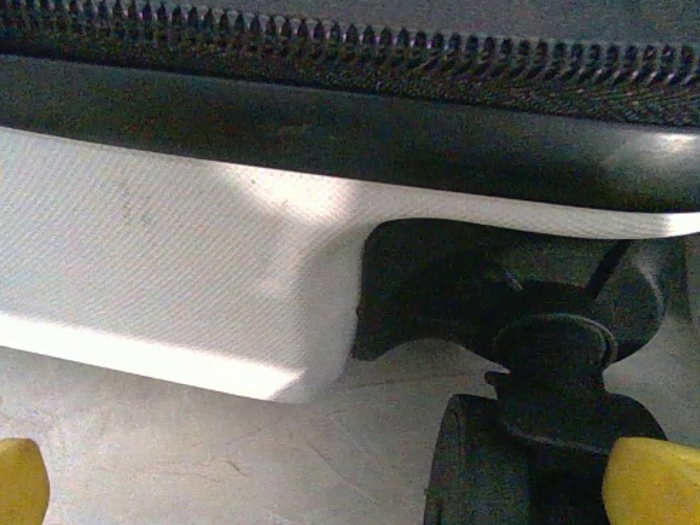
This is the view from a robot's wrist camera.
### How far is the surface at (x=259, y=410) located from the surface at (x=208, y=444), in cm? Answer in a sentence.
The straight-line distance between the surface at (x=259, y=410) and the surface at (x=208, y=444) is 1.7 cm.

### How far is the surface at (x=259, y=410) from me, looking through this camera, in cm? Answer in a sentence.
As far as I can tell, the surface at (x=259, y=410) is 16.3 cm from the camera.

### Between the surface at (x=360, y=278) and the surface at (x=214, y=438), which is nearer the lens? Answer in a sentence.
Of the surface at (x=214, y=438) and the surface at (x=360, y=278), the one in front from the camera's view is the surface at (x=360, y=278).

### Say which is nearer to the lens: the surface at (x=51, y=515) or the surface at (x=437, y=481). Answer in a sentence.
Between the surface at (x=51, y=515) and the surface at (x=437, y=481), the lens is nearest to the surface at (x=437, y=481).

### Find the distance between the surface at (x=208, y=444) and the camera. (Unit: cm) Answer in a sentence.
The distance between the lens and the surface at (x=208, y=444) is 15.6 cm.

